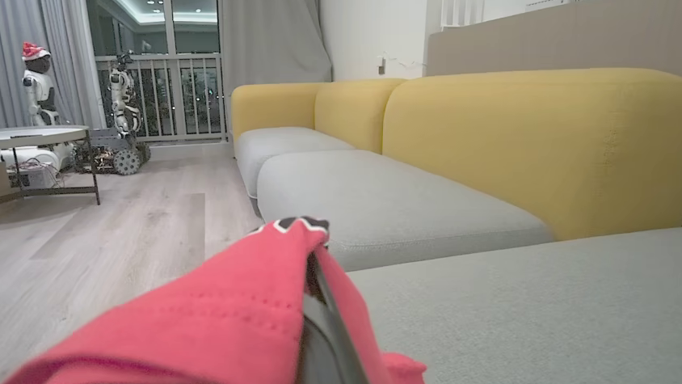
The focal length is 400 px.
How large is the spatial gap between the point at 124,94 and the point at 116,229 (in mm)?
1697

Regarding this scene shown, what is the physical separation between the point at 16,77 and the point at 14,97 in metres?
0.172

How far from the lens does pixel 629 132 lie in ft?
3.013

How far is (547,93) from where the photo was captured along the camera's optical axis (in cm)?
107.2

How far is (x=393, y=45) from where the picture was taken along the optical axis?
8.315 ft

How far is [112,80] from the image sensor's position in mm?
3076

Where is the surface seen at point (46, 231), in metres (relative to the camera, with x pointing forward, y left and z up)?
(1.861, 1.488, -0.207)

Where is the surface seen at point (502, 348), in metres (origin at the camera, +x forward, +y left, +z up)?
(0.482, -0.175, -0.173)

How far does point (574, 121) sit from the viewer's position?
979 mm

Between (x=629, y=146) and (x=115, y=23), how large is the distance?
4.128m

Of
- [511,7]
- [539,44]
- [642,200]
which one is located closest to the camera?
[642,200]

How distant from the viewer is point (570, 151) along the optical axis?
3.239 ft

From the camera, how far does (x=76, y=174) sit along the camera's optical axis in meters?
3.109

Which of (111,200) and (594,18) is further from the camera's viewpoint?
(111,200)

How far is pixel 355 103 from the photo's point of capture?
2.255 metres

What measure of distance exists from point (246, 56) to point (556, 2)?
2.716m

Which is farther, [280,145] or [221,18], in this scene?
[221,18]

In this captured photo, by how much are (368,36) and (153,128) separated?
234.9 cm

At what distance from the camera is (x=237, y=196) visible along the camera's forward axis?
2.458 metres

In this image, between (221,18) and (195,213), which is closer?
(195,213)

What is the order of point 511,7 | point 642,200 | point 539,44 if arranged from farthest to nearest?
point 511,7 > point 539,44 > point 642,200

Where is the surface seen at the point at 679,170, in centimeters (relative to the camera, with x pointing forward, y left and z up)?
(95.5, -71.0, 4.7)

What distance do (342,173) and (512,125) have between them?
515 millimetres
